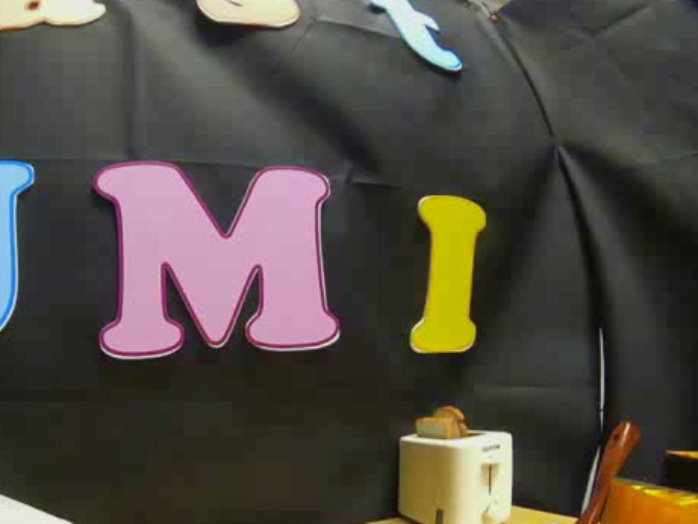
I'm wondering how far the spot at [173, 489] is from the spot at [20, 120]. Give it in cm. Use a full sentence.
The spot at [20, 120] and the spot at [173, 489] sit about 66.8 cm from each other.

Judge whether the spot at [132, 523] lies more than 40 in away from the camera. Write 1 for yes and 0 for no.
0

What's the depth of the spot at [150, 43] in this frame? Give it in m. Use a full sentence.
Looking through the camera, the spot at [150, 43] is about 0.714 m away.

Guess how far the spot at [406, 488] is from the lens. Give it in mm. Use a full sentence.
From the lens, the spot at [406, 488] is about 742 mm away.

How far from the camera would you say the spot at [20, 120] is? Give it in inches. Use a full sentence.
The distance from the camera to the spot at [20, 120] is 22.5 in.

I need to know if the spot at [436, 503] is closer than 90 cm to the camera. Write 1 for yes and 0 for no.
1

